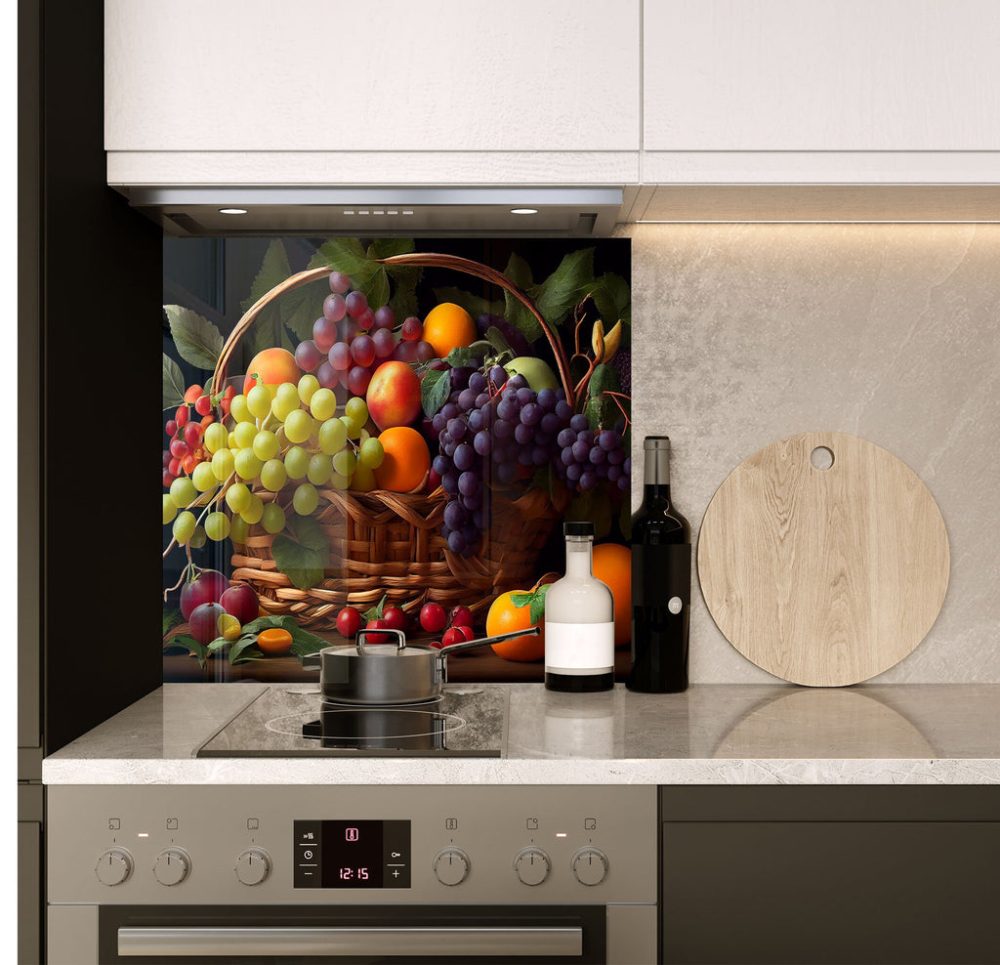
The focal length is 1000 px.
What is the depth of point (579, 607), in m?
1.655
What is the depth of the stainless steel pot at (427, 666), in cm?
154.0
